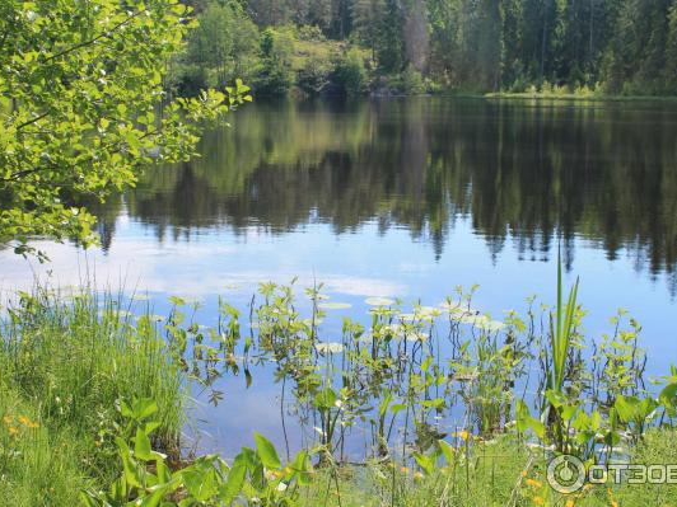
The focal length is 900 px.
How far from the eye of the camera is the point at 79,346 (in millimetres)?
8531

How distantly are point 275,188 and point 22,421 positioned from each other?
1021 inches

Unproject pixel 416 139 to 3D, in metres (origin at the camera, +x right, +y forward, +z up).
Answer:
(4.65, 53.24, 6.80)

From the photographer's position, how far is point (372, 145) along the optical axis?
4994 centimetres

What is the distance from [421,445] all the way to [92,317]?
11.7ft

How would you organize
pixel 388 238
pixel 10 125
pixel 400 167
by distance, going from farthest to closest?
pixel 400 167 → pixel 388 238 → pixel 10 125

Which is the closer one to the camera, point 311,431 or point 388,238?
point 311,431

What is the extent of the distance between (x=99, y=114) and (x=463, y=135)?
160 ft

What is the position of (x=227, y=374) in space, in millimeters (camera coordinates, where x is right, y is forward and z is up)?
(-1458, 11787, -1583)

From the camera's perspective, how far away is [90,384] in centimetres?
834

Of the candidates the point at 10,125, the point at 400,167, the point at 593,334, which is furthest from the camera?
the point at 400,167

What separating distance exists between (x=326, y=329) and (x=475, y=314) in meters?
2.45

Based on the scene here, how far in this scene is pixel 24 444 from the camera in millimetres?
6197

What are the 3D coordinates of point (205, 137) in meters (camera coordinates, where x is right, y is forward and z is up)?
(-8.07, 54.63, 7.03)

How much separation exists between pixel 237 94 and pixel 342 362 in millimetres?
4085

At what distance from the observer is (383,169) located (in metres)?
39.0

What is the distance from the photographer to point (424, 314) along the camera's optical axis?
13.1 m

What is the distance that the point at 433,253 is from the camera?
839 inches

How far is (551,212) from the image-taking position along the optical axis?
27.9 metres

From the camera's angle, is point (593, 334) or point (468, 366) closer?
point (468, 366)

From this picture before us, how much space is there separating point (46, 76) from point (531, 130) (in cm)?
5361

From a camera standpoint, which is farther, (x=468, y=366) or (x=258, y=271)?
(x=258, y=271)

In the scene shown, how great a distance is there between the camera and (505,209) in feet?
93.4
